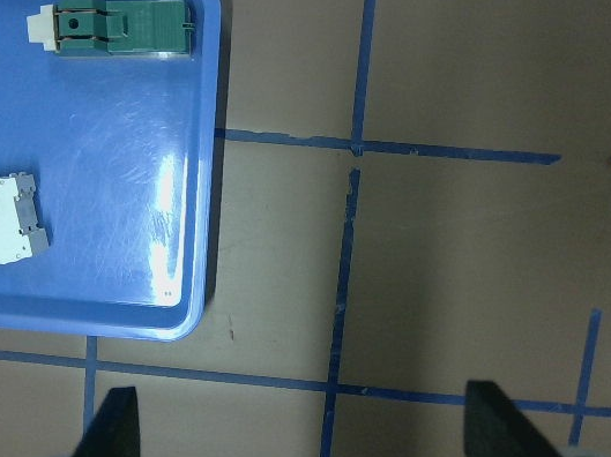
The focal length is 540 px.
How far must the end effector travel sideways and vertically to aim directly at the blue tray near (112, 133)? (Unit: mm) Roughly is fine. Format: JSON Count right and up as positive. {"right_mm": -149, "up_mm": 85}
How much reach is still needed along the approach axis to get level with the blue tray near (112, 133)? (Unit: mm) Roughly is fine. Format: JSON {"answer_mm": 351}
